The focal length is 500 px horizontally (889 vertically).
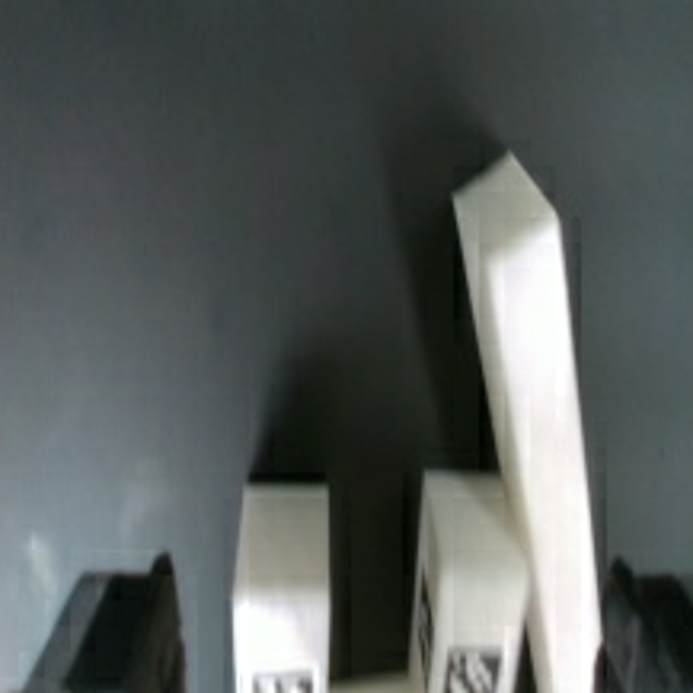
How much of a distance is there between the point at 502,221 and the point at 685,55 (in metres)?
0.076

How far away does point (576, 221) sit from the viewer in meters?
0.173

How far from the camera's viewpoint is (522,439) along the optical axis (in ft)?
0.498

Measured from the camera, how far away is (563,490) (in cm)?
15.8

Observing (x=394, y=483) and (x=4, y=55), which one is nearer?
(x=4, y=55)

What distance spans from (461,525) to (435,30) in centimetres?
9.5

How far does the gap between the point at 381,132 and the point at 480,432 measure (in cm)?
7.7

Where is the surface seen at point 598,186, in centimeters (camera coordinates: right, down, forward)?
(8.6, -3.1, 17.1)

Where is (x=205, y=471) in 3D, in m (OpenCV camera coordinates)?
(-0.050, 0.025, 0.181)

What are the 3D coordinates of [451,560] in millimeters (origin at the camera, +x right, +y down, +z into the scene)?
(36, 41, 170)

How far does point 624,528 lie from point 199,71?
7.72 inches

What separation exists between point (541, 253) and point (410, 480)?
0.077 metres

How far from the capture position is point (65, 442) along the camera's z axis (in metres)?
0.172

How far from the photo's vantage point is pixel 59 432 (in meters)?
0.170

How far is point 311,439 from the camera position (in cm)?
18.3

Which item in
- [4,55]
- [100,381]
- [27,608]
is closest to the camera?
[4,55]

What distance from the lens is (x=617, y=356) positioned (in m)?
0.190

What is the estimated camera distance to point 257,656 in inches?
6.34

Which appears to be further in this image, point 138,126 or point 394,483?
point 394,483

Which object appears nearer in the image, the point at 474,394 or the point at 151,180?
the point at 151,180

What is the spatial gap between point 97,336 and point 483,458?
0.139 m

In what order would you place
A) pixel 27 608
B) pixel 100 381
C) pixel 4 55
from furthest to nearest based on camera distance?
pixel 27 608, pixel 100 381, pixel 4 55

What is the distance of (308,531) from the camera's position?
0.173 metres
